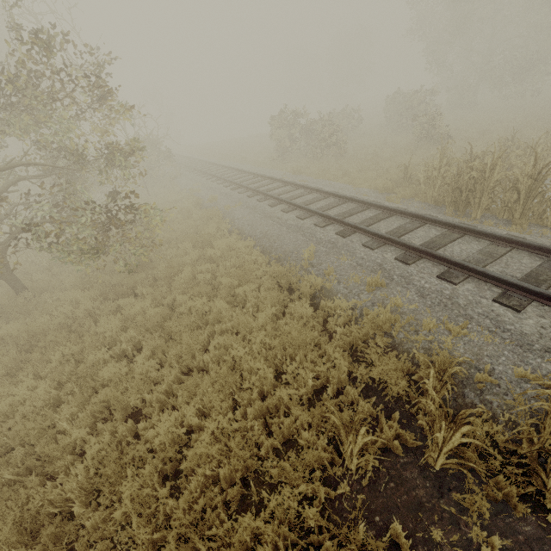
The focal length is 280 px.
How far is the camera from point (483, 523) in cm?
307

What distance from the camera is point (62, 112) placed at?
21.9ft

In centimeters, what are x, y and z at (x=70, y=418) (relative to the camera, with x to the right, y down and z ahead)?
(-346, 241, 464)

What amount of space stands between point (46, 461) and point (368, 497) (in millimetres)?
4677

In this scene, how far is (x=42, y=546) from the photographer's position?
10.8 feet

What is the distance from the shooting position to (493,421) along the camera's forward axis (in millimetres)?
3611

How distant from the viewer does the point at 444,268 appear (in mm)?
5820

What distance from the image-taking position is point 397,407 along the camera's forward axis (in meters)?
4.27

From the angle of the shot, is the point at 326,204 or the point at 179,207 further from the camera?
the point at 179,207

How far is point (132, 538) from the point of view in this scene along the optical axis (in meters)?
3.44

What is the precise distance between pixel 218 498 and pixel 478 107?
33984mm

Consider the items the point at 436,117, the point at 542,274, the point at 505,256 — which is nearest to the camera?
the point at 542,274

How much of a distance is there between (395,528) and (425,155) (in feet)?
54.5

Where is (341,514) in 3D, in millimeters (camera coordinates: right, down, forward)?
(790, 2867, 3307)

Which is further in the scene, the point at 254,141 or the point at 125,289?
the point at 254,141

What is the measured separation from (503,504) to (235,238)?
8519 mm

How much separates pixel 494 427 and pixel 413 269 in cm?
329

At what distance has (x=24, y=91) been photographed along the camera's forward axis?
6.39m

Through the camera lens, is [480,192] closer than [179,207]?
Yes

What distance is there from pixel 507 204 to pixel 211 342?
8337mm

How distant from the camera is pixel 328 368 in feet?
16.2

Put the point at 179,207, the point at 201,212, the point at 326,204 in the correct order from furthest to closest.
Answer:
the point at 179,207 → the point at 201,212 → the point at 326,204

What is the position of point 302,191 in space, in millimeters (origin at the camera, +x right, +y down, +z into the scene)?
(1181, -3656, 12000)
